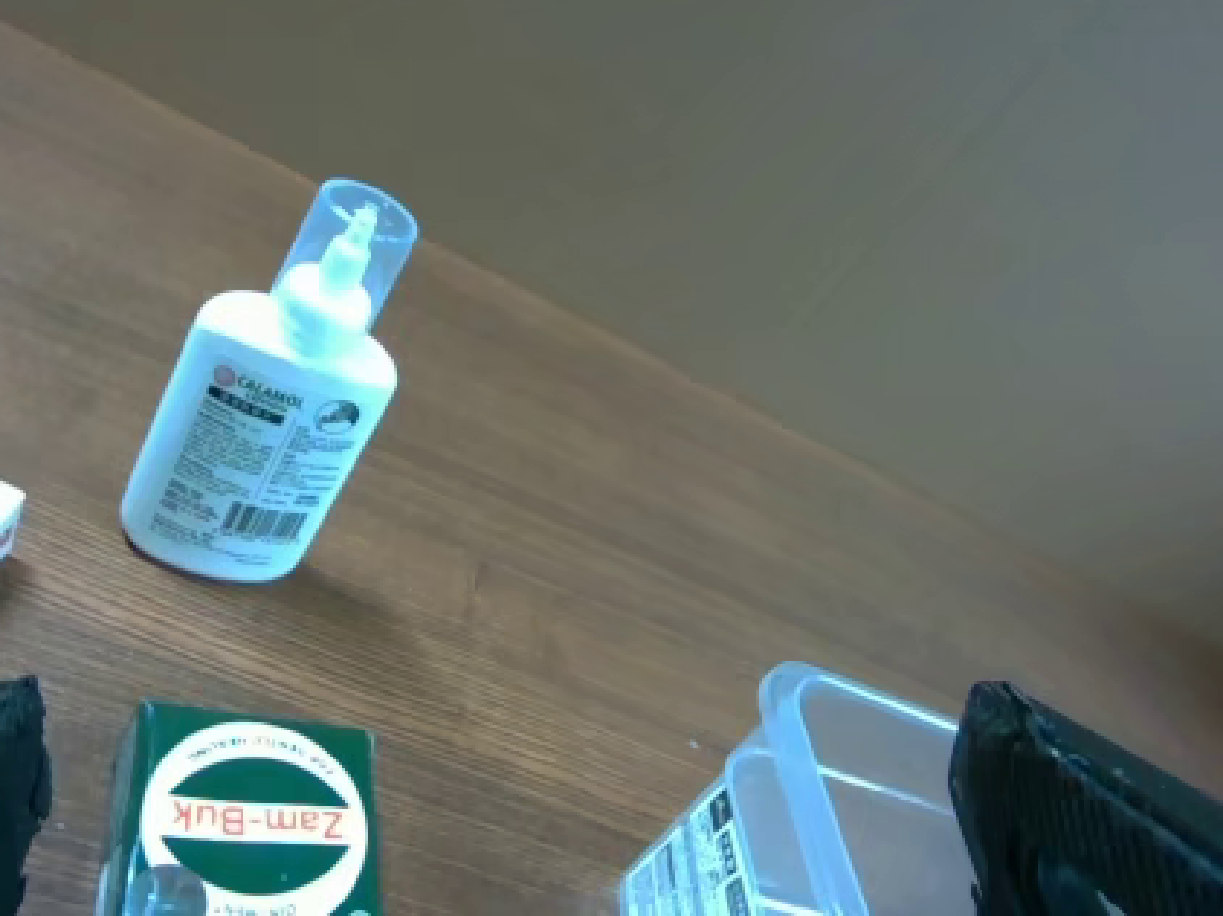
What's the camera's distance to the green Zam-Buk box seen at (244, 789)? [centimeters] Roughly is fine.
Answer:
Approximately 23 cm.
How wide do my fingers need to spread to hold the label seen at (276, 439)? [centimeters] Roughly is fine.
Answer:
Probably around 5 cm.
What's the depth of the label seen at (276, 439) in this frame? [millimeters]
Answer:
The depth is 281 mm.
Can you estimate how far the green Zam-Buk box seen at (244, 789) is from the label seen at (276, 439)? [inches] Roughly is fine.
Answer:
I get 4 in.
